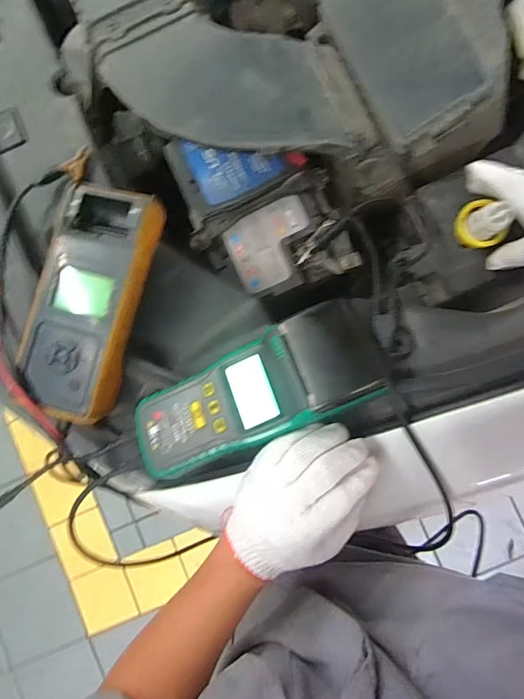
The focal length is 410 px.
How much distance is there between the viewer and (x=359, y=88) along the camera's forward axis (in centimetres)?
49.6

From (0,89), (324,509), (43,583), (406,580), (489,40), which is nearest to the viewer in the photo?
(324,509)

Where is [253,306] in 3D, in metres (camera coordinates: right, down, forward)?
(-0.009, -0.049, 0.461)

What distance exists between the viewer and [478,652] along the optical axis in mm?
254

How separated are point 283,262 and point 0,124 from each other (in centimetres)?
39.6

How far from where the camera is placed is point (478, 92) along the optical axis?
43.5 cm

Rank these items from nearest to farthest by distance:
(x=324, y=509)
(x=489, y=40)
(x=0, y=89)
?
(x=324, y=509) → (x=489, y=40) → (x=0, y=89)

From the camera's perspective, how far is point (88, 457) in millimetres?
446

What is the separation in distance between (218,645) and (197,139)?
0.508m

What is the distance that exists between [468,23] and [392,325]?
38.6cm

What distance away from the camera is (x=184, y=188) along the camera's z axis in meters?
0.580

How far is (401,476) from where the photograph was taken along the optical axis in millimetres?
377

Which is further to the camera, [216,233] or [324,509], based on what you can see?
[216,233]

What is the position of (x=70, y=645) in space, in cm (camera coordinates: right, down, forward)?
(-79.3, 122.3, 168.4)

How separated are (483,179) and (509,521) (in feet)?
4.475

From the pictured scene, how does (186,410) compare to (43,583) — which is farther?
(43,583)

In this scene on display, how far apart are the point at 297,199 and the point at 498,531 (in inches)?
54.16

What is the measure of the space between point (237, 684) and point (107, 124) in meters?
0.721

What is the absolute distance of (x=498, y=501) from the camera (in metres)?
1.374

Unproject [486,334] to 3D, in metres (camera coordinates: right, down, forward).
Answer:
(0.208, -0.014, 0.377)

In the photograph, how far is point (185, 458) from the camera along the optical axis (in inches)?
14.58

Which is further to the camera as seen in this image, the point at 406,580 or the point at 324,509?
the point at 406,580

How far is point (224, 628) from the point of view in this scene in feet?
1.188
